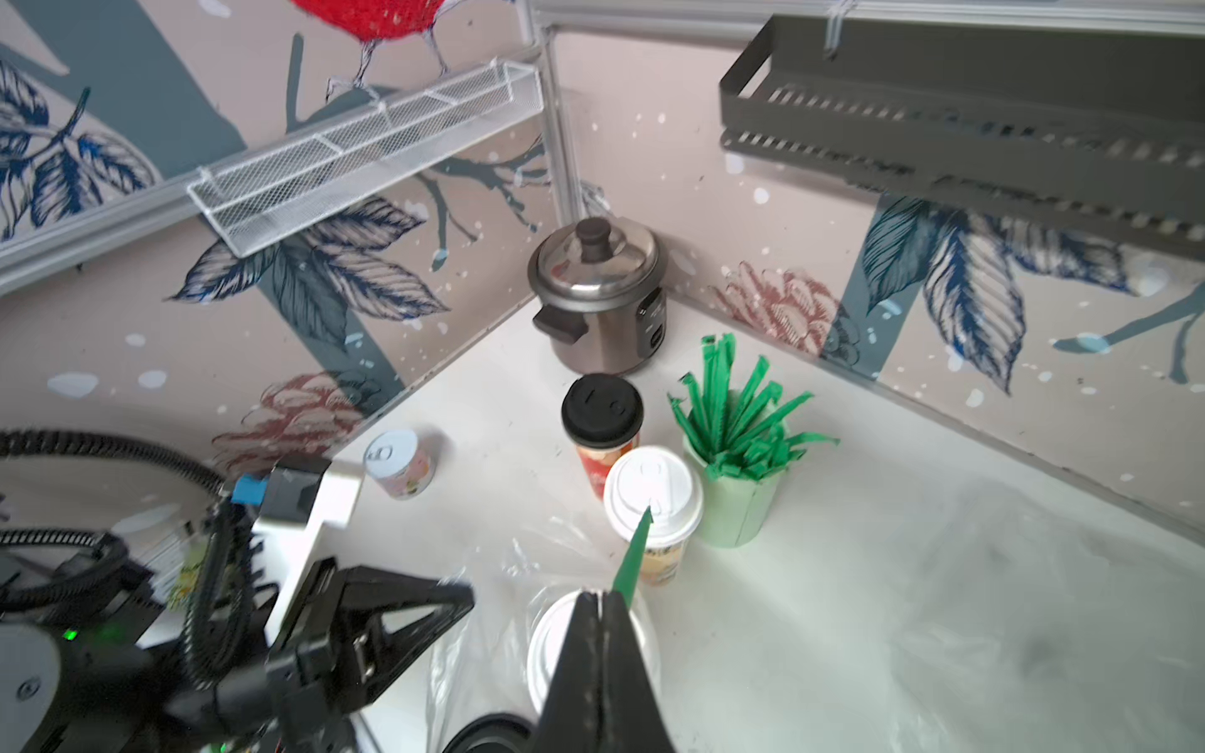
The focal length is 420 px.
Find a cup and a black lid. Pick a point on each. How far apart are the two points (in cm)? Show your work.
Cup: pixel (650, 479), depth ≈ 38.3 cm
Black lid: pixel (600, 409), depth ≈ 43.7 cm
Difference in the image plane ≈ 7.1 cm
Depth difference = 43.7 - 38.3 = 5.4 cm
Straight-line distance = √(difference in the image plane² + depth difference²) = √(7.1² + 5.4²) = 8.9 cm
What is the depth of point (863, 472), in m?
0.55
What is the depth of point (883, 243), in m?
0.55
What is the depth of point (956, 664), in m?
0.42
